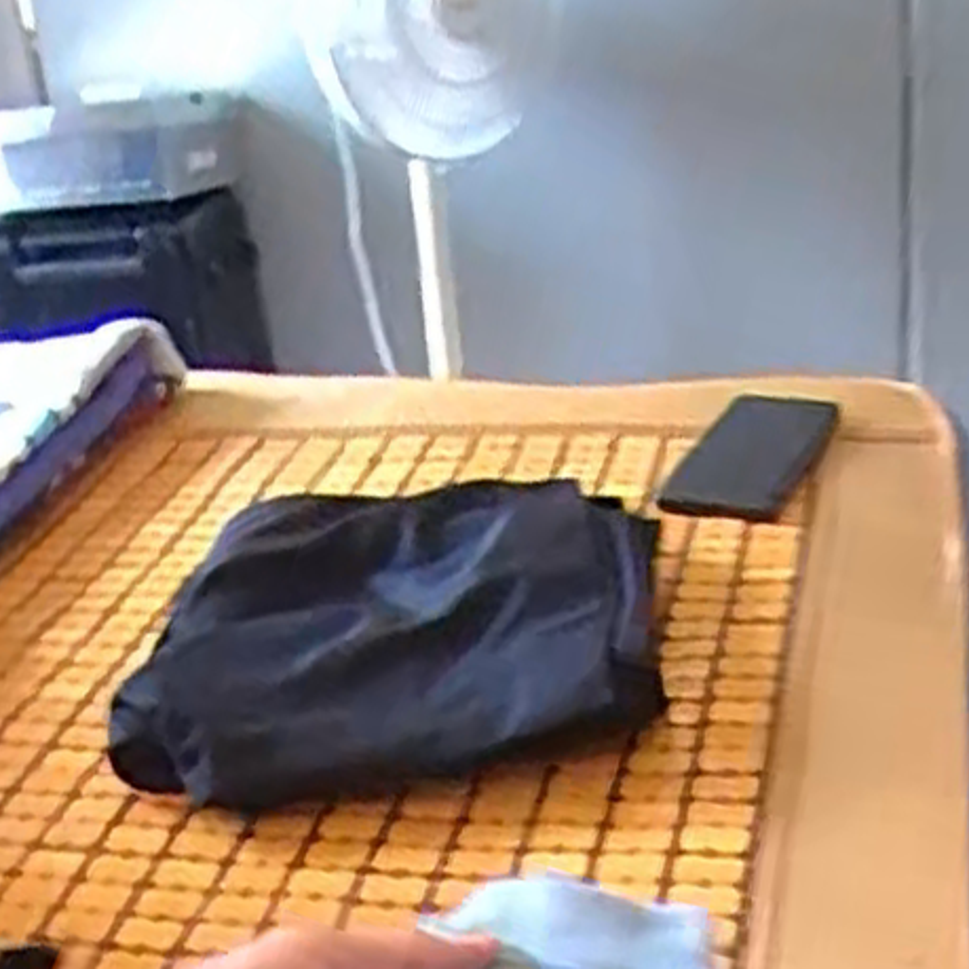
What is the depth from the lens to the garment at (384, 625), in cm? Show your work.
Opposite edges: (109, 702), (658, 656)
Real span parallel to the image plane ~ 29.2 cm
Span in the image = sqrt((658 - 109)**2 + (702 - 656)**2) = 551 px
Focal length ~ 1470 px
Distance from the camera = focal length * real span / span in the image = 1470 * 29.2 / 551 = 77.9 cm
